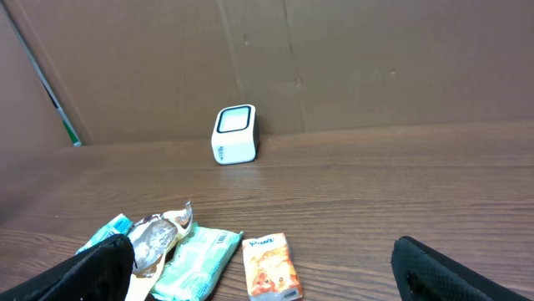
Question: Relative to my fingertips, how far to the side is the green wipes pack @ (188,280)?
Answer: left: 8.1 centimetres

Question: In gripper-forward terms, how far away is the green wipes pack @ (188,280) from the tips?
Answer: 12.9 centimetres

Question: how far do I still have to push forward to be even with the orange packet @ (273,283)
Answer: 11.2 centimetres

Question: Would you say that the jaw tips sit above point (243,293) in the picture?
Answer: yes

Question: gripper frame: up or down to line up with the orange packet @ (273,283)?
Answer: down

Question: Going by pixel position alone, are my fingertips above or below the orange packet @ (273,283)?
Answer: above

